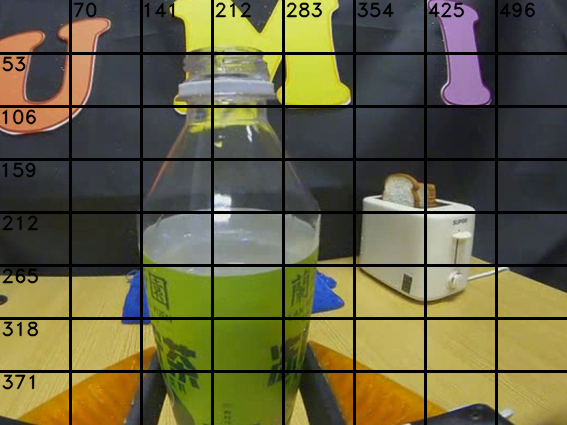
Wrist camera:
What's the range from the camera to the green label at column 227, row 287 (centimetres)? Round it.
9cm

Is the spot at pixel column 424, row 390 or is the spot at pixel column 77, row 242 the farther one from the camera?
The spot at pixel column 77, row 242

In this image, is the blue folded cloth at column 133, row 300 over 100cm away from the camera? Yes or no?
No

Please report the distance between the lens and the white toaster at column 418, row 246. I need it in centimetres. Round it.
49cm

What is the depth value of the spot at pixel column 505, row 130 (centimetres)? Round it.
74cm

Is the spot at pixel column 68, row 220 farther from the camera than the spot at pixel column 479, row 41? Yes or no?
No

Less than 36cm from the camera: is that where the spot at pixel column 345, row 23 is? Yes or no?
No

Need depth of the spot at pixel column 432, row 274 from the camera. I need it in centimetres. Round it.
48cm

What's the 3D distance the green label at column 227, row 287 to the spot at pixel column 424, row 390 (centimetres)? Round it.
30cm

